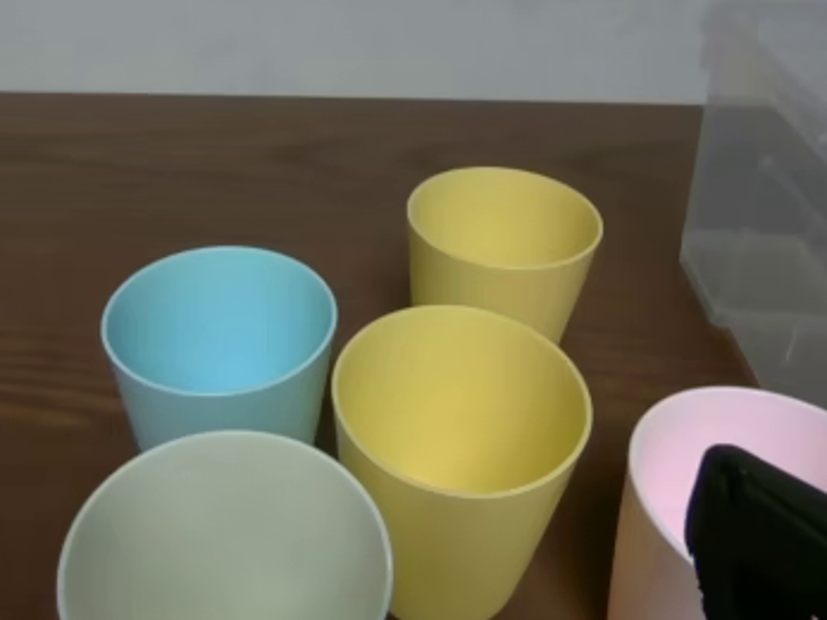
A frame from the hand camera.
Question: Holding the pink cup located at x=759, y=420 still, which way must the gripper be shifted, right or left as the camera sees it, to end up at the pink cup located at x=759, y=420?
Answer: right

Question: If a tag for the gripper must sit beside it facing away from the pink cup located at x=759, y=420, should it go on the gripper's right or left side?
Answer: left

